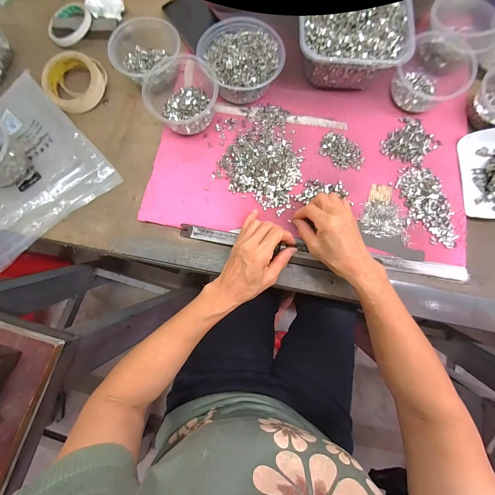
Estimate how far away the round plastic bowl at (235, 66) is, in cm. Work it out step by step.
Edges: (217, 22), (261, 97)
True size: about 14.8 cm
Size in the image = sqrt((261 - 217)^2 + (97 - 22)^2) = 87 px
Focal length: about 240 px
Distance from the camera = focal length * true size / size in the image = 240 * 14.8 / 87 = 40.8 cm
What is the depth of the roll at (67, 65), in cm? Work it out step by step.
Edges: (41, 82), (107, 82)
True size: about 11.7 cm
Size in the image = 107 - 41 = 66 px
Distance from the camera = focal length * true size / size in the image = 240 * 11.7 / 66 = 42.5 cm
